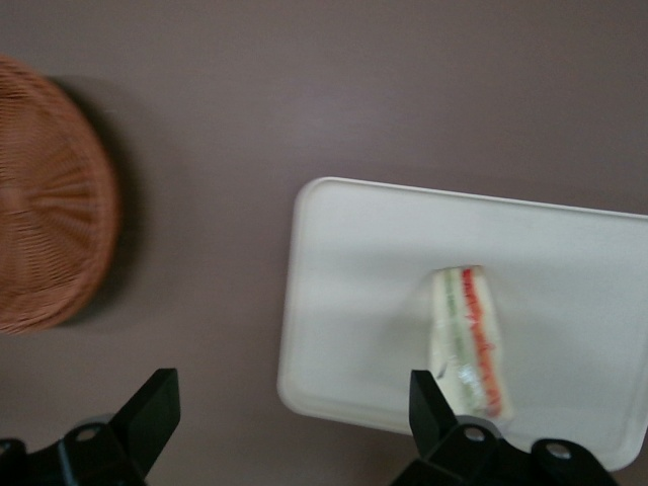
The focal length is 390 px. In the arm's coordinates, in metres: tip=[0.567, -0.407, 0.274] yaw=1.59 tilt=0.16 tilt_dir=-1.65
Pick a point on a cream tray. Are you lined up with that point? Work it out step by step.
Cream tray: pixel (365, 263)
Going straight down, the gripper lands at: (351, 261)
Offset right in the picture ≈ 0.014 m
Offset up in the picture ≈ -0.002 m
Picture right, in the arm's axes = (cos(yaw), sin(yaw)) = (cos(1.59), sin(1.59)) = (-0.019, 1.000)
Picture up, in the arm's axes = (-sin(yaw), cos(yaw)) = (-1.000, -0.019)
Move = offset right × picture right + offset up × picture up = 0.014 × (-0.019, 1.000) + (-0.002) × (-1.000, -0.019) = (0.002, 0.014) m
Goal = tip + move = (0.567, -0.407) + (0.002, 0.014) = (0.569, -0.393) m
Length of the move = √(0.002² + 0.014²) = 0.014 m
Lined up (within 0.02 m)? 0.014 < 0.02, so yes
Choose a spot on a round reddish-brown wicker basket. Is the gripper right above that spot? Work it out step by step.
Round reddish-brown wicker basket: pixel (46, 243)
Going straight down, the gripper lands at: (351, 261)
Offset right in the picture ≈ -0.356 m
Offset up in the picture ≈ 0.016 m
Picture right, in the arm's axes = (cos(yaw), sin(yaw)) = (cos(1.59), sin(1.59)) = (-0.019, 1.000)
Picture up, in the arm's axes = (-sin(yaw), cos(yaw)) = (-1.000, -0.019)
Move = offset right × picture right + offset up × picture up = -0.356 × (-0.019, 1.000) + 0.016 × (-1.000, -0.019) = (-0.009, -0.356) m
Goal = tip + move = (0.567, -0.407) + (-0.009, -0.356) = (0.558, -0.763) m
Length of the move = √((-0.009)² + (-0.356)²) = 0.356 m
Lined up (within 0.02 m)? 0.356 ≥ 0.02, so no
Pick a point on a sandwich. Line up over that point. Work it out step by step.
Sandwich: pixel (468, 339)
Going straight down, the gripper lands at: (351, 261)
Offset right in the picture ≈ 0.114 m
Offset up in the picture ≈ -0.066 m
Picture right, in the arm's axes = (cos(yaw), sin(yaw)) = (cos(1.59), sin(1.59)) = (-0.019, 1.000)
Picture up, in the arm's axes = (-sin(yaw), cos(yaw)) = (-1.000, -0.019)
Move = offset right × picture right + offset up × picture up = 0.114 × (-0.019, 1.000) + (-0.066) × (-1.000, -0.019) = (0.064, 0.115) m
Goal = tip + move = (0.567, -0.407) + (0.064, 0.115) = (0.631, -0.292) m
Length of the move = √(0.064² + 0.115²) = 0.132 m
Lined up before moving (within 0.02 m)? 0.132 ≥ 0.02, so no
